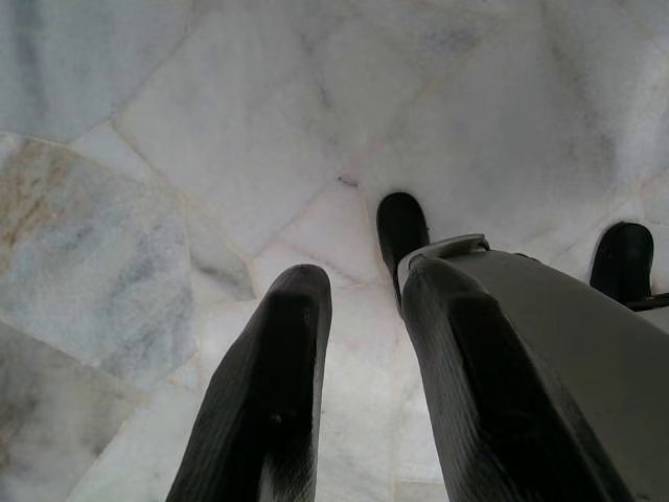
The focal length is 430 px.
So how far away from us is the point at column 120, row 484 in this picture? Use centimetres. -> ~71.7 centimetres
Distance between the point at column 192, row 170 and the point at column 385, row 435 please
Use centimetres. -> ~50.5 centimetres
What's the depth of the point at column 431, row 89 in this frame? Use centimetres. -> ~60.2 centimetres
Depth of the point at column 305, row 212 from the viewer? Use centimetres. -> ~64.0 centimetres
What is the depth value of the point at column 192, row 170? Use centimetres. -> ~64.7 centimetres
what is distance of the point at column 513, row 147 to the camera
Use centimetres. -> ~60.3 centimetres
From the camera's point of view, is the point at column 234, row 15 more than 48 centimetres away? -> yes
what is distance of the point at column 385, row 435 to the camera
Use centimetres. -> ~66.6 centimetres
